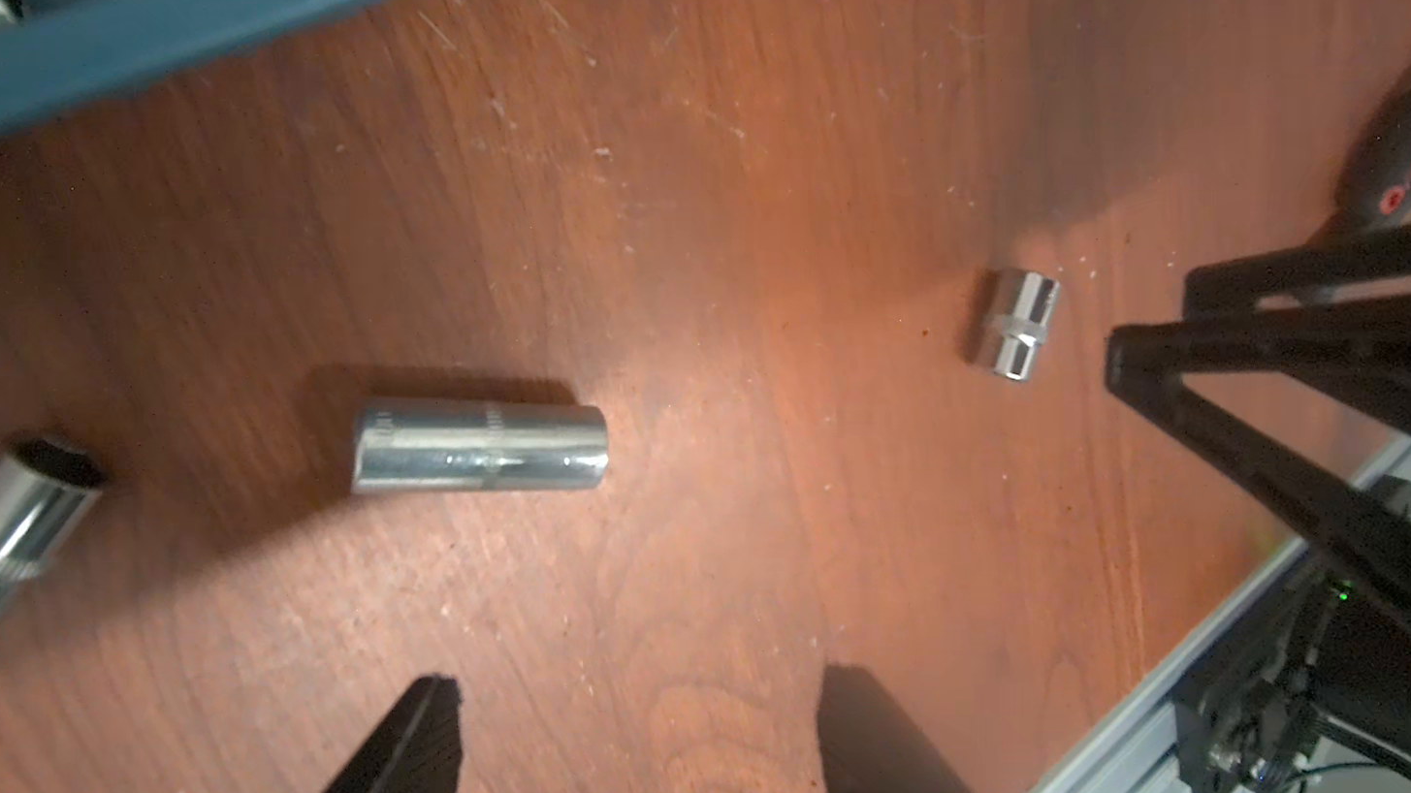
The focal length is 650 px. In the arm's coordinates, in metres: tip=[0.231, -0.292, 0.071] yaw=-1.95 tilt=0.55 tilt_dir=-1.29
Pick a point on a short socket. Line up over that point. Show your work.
Short socket: pixel (4, 534)
Going straight down, the gripper lands at: (538, 519)
Error right in the picture: about -0.084 m
Error up in the picture: about 0.021 m (measured in the arm's xy plane; from this camera angle, the point appears below the landing spot)
Picture right, in the arm's axes = (cos(yaw), sin(yaw)) = (cos(-1.95), sin(-1.95)) = (-0.370, -0.929)
Picture up, in the arm's axes = (-sin(yaw), cos(yaw)) = (0.929, -0.370)
Move = error right * picture right + error up * picture up = -0.084 * (-0.370, -0.929) + 0.021 * (0.929, -0.370) = (0.051, 0.070) m
Target = tip + move = (0.231, -0.292) + (0.051, 0.070) = (0.282, -0.222) m
Distance to move = sqrt(0.051^2 + 0.070^2) = 0.087 m
Lined up already (within 0.02 m)? 0.087 >= 0.02, so no
